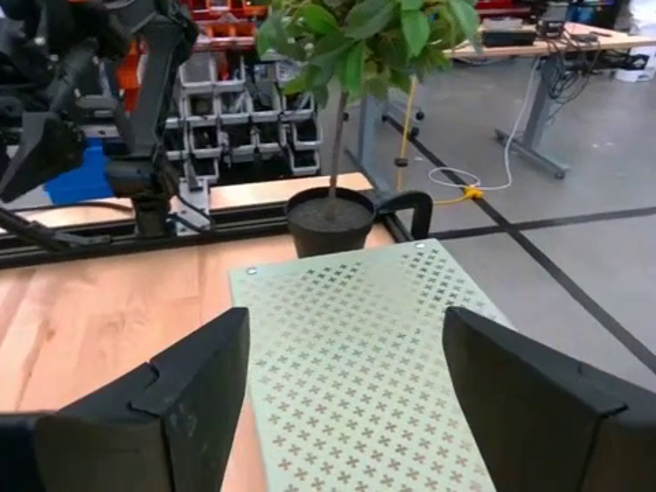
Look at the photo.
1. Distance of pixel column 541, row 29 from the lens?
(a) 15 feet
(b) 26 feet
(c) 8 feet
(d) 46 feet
(c) 8 feet
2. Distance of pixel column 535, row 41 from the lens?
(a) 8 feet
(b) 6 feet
(a) 8 feet
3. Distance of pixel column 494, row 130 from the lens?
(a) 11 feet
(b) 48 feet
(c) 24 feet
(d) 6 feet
(a) 11 feet
